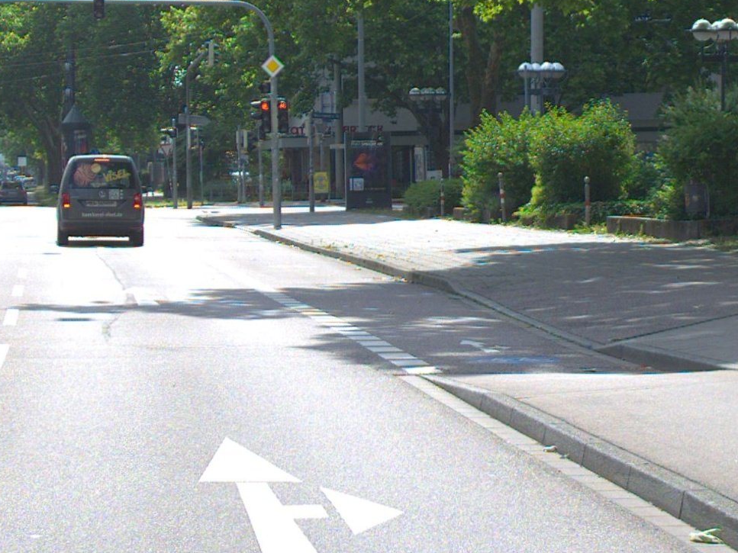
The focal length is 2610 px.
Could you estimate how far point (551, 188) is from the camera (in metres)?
59.1

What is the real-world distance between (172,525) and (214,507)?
349 millimetres

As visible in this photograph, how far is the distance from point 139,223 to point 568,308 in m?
27.1

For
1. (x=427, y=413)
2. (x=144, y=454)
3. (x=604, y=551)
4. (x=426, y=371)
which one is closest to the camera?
(x=604, y=551)

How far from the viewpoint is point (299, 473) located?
12884 mm

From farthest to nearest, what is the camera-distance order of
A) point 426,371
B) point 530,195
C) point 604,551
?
point 530,195, point 426,371, point 604,551

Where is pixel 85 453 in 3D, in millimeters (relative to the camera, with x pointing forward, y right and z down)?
(13662, -1482, 917)

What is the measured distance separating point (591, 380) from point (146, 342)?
5385mm

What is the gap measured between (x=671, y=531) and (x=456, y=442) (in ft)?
11.4

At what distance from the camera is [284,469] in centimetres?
1305

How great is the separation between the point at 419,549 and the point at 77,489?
96.6 inches

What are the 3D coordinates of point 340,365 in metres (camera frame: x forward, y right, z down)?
(19.55, -0.21, 0.66)

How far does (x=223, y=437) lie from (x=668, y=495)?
11.3 feet

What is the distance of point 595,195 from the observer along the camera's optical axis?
5248cm

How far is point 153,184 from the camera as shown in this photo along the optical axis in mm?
53001

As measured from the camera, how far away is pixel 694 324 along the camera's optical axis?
2295 cm

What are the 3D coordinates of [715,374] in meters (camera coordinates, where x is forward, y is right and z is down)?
(17.89, 2.37, 0.66)

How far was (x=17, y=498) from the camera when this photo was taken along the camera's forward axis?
38.7 feet

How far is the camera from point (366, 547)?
34.4 feet

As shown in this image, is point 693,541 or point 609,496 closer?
point 693,541

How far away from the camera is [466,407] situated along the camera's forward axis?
53.8ft

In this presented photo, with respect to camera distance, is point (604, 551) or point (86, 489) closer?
point (604, 551)

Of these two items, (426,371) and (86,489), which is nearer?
(86,489)
